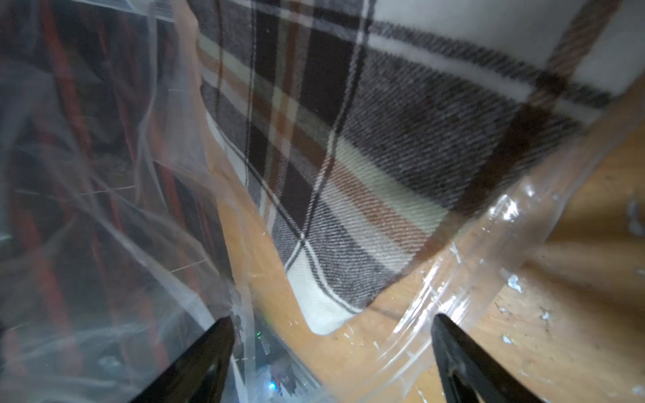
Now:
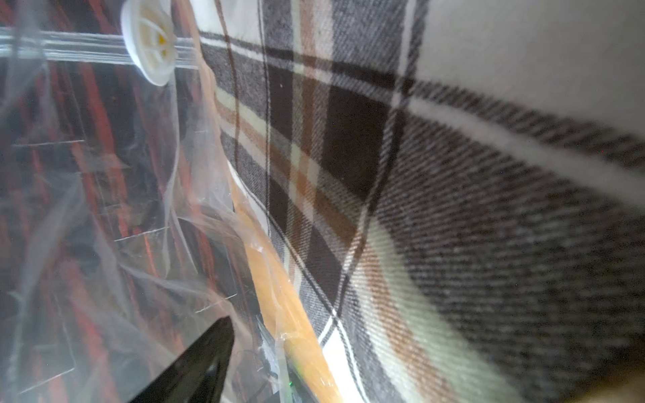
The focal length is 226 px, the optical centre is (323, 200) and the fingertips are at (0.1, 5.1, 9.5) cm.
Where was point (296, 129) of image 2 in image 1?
[279, 72]
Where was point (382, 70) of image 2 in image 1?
[351, 14]
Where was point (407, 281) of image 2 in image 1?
[374, 170]
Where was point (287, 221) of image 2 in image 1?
[265, 164]
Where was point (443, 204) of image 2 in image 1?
[393, 110]
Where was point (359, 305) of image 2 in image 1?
[331, 210]
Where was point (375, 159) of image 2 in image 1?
[343, 89]
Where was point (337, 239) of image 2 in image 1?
[310, 166]
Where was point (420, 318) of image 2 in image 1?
[386, 189]
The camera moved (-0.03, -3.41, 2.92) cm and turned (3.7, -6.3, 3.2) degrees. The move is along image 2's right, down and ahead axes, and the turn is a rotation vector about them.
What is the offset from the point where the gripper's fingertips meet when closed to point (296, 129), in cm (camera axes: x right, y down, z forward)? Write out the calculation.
Same point in image 1: (279, 72)
Lens distortion: small, but non-square pixels can throw off triangulation
Depth ≈ 15.5 cm
Right of the camera ≈ -1.9 cm
Down from the camera ≈ -4.6 cm
From the fingertips = (right, down, depth) - fingertips = (-1.9, -4.6, 15.5) - (0.1, 5.1, 9.5) = (-2.0, -9.7, 6.0) cm
Is that point where the fingertips would close? no
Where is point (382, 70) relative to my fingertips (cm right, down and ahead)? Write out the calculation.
Same point in image 1: (351, 14)
Lens distortion: small, but non-square pixels can throw off triangulation
Depth ≈ 8.6 cm
Right of the camera ≈ 2.2 cm
Down from the camera ≈ -4.6 cm
From the fingertips = (right, down, depth) - fingertips = (2.2, -4.6, 8.6) - (0.1, 5.1, 9.5) = (2.1, -9.7, -0.9) cm
Is that point where the fingertips would close? no
